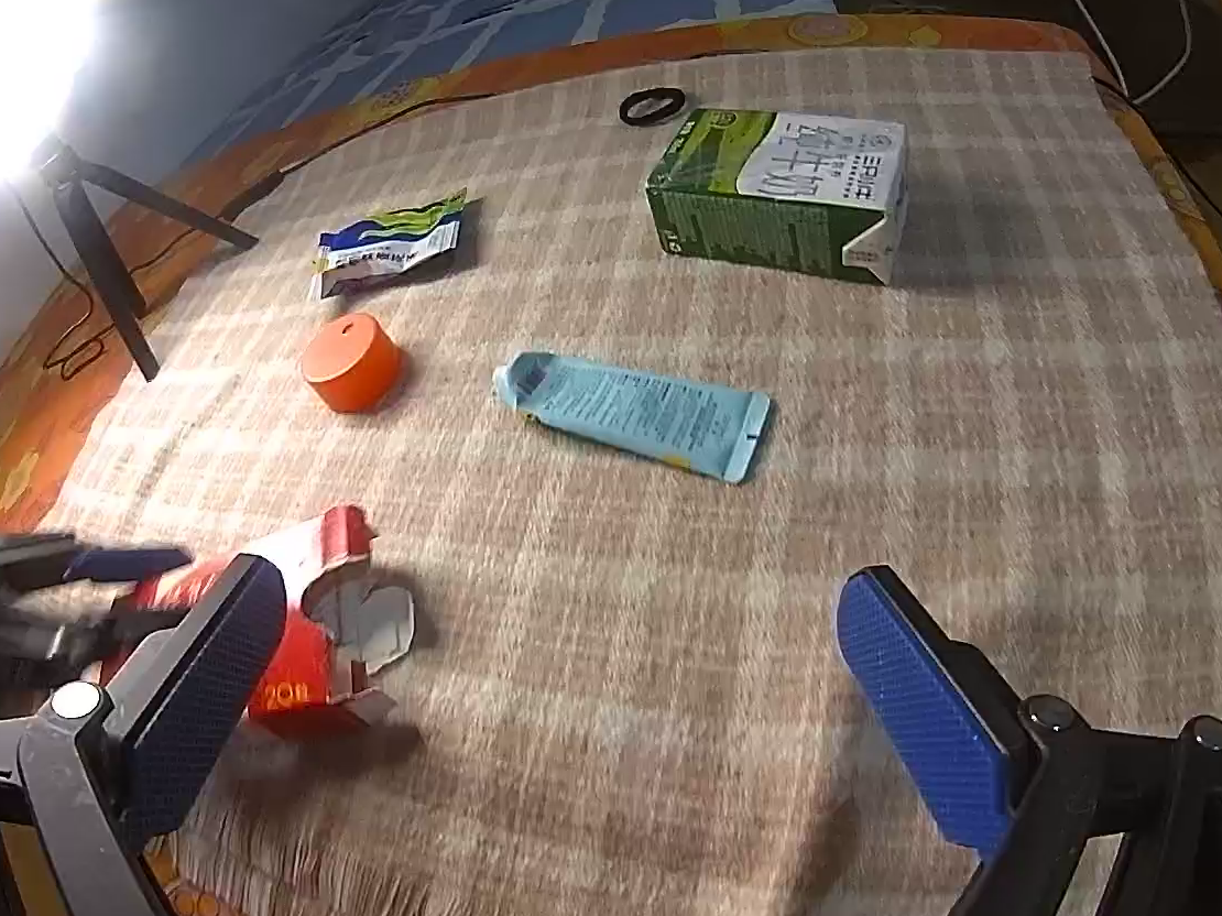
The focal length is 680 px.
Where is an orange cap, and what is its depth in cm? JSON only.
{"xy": [350, 361], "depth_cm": 30.6}
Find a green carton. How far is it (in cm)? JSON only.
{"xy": [754, 187], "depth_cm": 26.2}
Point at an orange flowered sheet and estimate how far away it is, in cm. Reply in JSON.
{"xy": [32, 422], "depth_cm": 51.3}
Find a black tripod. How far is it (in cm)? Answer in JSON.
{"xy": [56, 163], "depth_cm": 37.7}
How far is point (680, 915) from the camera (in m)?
0.138
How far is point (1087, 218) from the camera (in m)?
0.238
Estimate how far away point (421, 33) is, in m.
0.866
